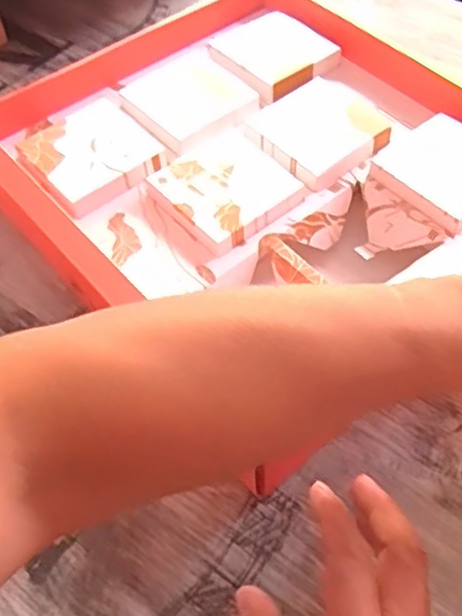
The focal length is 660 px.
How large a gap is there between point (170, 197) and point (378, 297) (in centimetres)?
23.7

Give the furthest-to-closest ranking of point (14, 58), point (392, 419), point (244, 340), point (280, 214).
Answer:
point (14, 58) > point (280, 214) > point (392, 419) > point (244, 340)

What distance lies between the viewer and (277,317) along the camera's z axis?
0.277 metres

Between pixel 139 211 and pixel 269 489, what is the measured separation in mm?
227

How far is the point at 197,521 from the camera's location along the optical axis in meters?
0.407

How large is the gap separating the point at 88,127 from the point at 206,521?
1.058ft

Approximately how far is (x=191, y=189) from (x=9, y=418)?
0.980 feet

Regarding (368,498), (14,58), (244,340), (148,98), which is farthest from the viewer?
(14,58)

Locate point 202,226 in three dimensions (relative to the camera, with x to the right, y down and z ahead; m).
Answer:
(-0.020, -0.058, 0.472)

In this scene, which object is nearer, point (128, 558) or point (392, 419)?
point (128, 558)

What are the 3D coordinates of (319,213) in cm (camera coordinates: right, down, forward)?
(6.8, -7.3, 50.1)

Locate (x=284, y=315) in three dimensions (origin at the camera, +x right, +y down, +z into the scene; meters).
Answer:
(0.023, 0.003, 0.279)

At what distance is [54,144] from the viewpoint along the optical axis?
530 mm

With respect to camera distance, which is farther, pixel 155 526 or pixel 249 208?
pixel 249 208

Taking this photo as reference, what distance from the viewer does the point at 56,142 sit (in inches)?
20.84

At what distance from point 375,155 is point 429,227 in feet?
0.263

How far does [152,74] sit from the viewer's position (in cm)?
58.8

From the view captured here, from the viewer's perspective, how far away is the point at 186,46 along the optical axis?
1.996ft

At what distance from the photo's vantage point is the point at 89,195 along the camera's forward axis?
50.4 cm

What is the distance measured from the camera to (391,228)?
19.53 inches

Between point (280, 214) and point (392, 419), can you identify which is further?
point (280, 214)

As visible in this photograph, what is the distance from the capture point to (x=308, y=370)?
0.278 meters

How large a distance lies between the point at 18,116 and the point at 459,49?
44.6 cm
